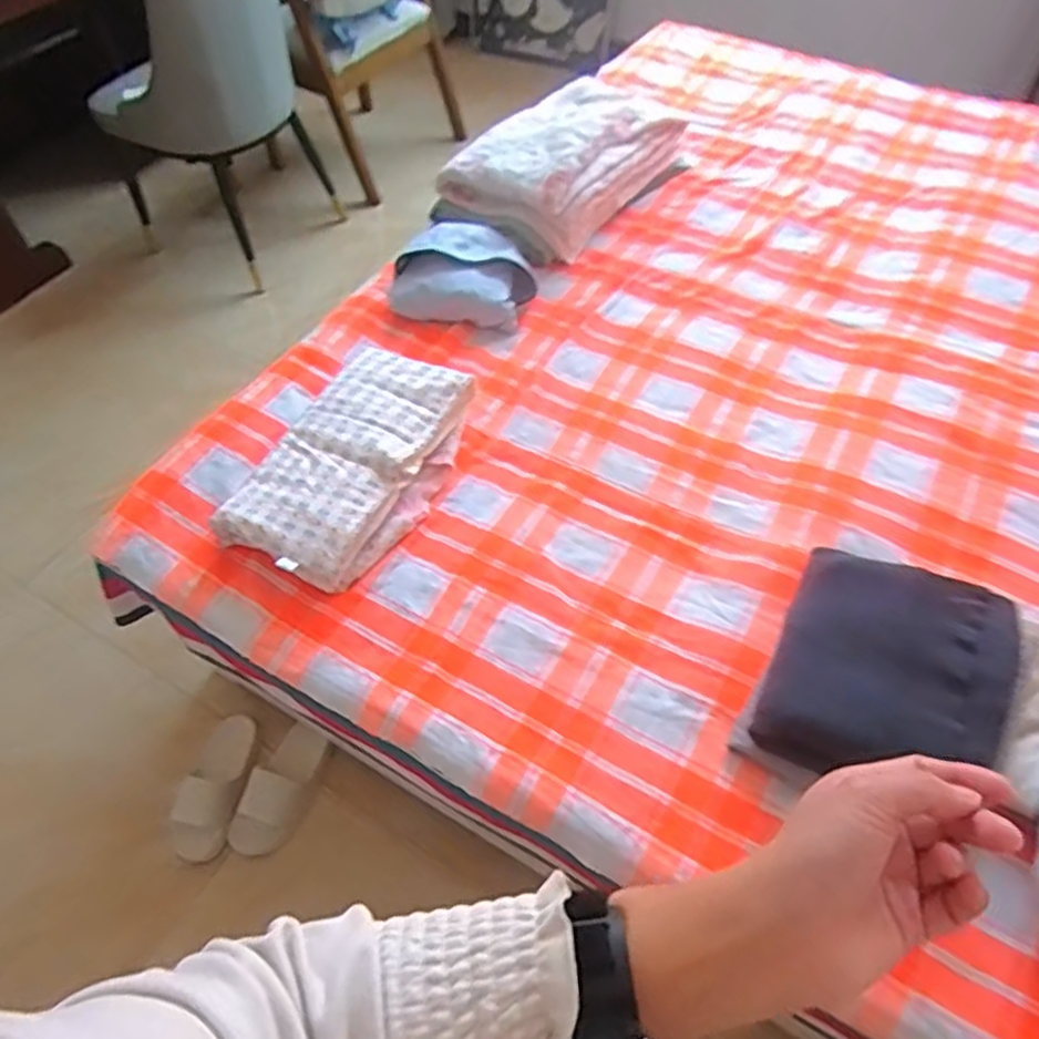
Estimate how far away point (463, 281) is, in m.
1.349
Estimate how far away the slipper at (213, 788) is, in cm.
141.8
